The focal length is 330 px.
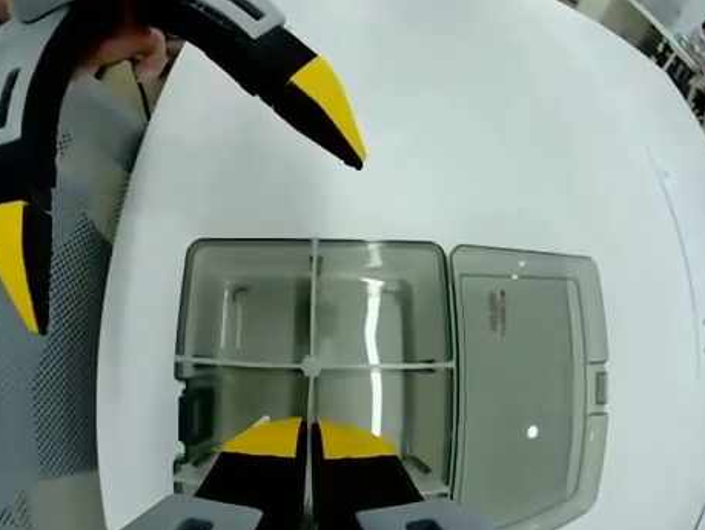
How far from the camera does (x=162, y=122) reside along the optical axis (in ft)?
0.688

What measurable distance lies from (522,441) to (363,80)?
0.898 feet

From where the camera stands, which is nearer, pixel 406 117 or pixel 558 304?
pixel 558 304

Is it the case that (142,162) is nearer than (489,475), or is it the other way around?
(489,475)

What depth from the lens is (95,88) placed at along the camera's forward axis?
6.26 inches

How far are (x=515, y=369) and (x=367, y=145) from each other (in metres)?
0.167

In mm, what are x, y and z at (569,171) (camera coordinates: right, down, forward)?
(193, -82, 232)

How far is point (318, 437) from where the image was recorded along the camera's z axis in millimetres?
95

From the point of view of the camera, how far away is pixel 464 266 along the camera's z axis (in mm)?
154

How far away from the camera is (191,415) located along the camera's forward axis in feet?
0.371

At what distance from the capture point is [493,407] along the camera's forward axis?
0.456ft

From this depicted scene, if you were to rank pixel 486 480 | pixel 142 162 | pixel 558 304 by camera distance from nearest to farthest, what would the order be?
pixel 486 480, pixel 558 304, pixel 142 162

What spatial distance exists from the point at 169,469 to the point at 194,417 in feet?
0.212

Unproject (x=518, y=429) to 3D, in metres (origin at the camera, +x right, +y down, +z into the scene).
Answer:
(0.089, 0.083, 0.138)

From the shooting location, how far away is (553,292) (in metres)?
0.163

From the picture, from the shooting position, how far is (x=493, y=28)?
30.4cm

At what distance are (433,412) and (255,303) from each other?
0.109m
